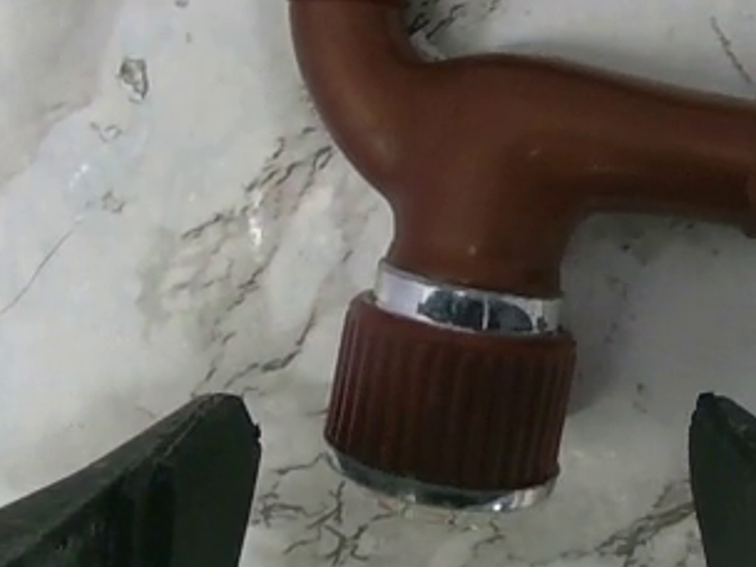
Operator: From the ribbed knob at (443, 416) to the brown faucet at (493, 152): what is the 3D move in camera-relative left/right, up/down and forward/back? Report lengths in cm.
Robot: 0.7 centimeters right, 3.8 centimeters up, 0.2 centimeters forward
Operator: Is the ribbed knob narrow enough for a 1.4 centimeters grip? (Y/N)
Robot: N
